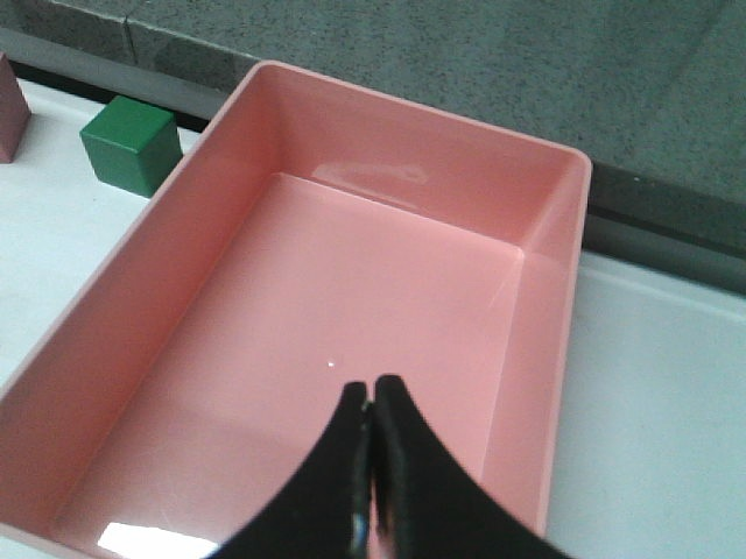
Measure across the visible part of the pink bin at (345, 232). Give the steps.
True size ~ 24.6 cm
Opposite edges: (78, 297), (563, 360)
Apparent size = sqrt((563 - 78)**2 + (360 - 297)**2) = 489 px
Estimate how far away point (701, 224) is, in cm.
41.3
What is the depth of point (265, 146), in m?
0.436
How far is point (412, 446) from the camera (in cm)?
8.6
